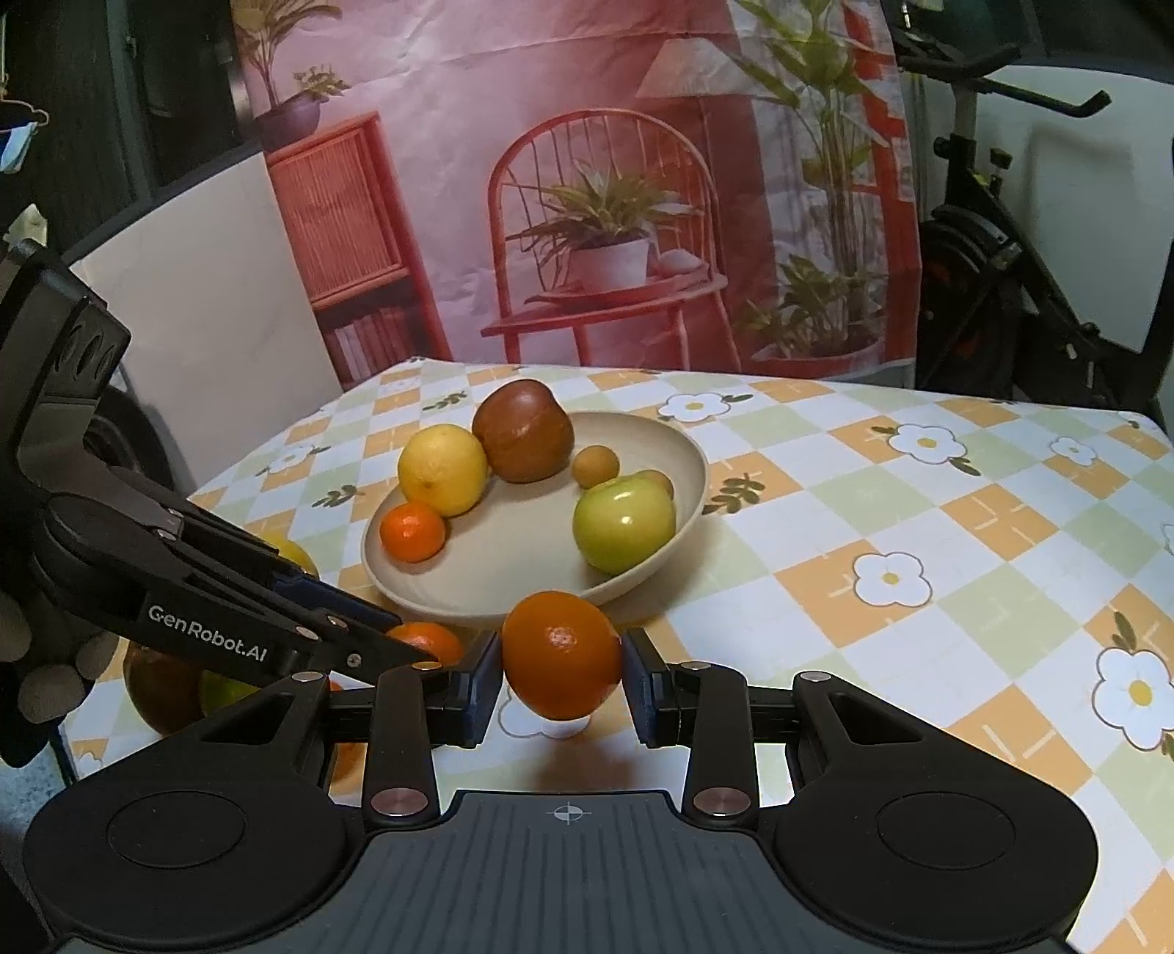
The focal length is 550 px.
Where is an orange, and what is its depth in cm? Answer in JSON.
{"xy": [560, 647], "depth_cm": 13.7}
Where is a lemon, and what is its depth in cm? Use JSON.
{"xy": [442, 468], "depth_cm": 30.6}
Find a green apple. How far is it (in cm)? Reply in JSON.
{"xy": [625, 518], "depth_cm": 23.8}
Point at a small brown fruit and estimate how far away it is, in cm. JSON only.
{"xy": [596, 461], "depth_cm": 31.6}
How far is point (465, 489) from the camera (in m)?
0.31
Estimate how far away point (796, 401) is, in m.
0.38
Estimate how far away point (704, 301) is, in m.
0.94
